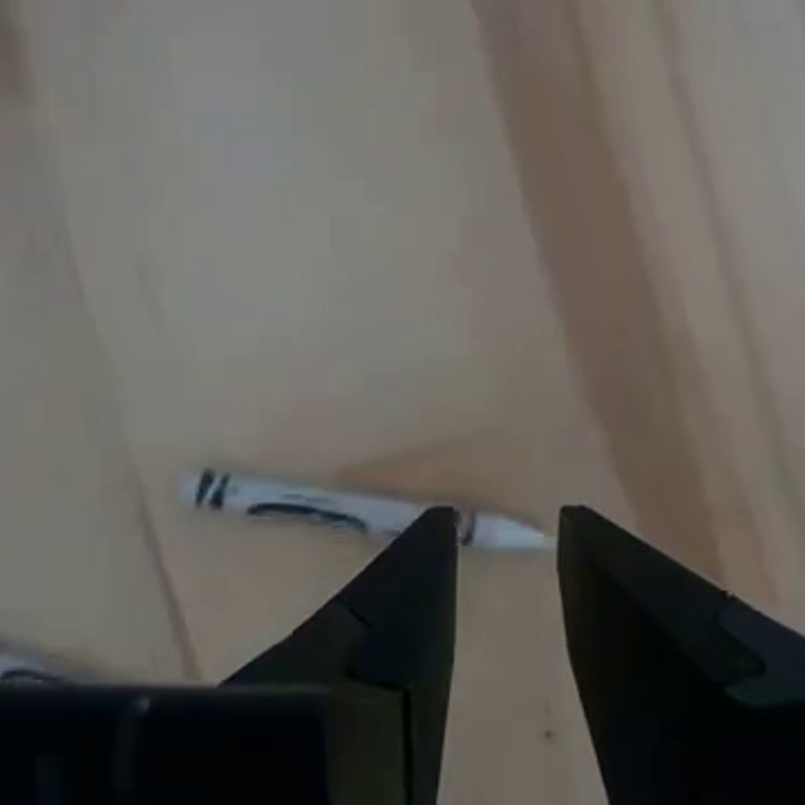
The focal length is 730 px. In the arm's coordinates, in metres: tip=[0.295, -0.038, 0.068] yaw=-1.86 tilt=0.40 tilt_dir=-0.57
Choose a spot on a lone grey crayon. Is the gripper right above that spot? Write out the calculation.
Lone grey crayon: pixel (358, 513)
Going straight down, the gripper lands at: (448, 486)
Error right in the image ≈ -0.022 m
Error up in the image ≈ -0.006 m
Image right, in the arm's axes = (cos(yaw), sin(yaw)) = (cos(-1.86), sin(-1.86)) = (-0.285, -0.958)
Image up, in the arm's axes = (-sin(yaw), cos(yaw)) = (0.958, -0.285)
Move = error right × image right + error up × image up = -0.022 × (-0.285, -0.958) + (-0.006) × (0.958, -0.285) = (0.001, 0.023) m
Goal = tip + move = (0.295, -0.038) + (0.001, 0.023) = (0.296, -0.015) m
Length of the move = √(0.001² + 0.023²) = 0.023 m
Lined up (within 0.02 m)? 0.023 ≥ 0.02, so no
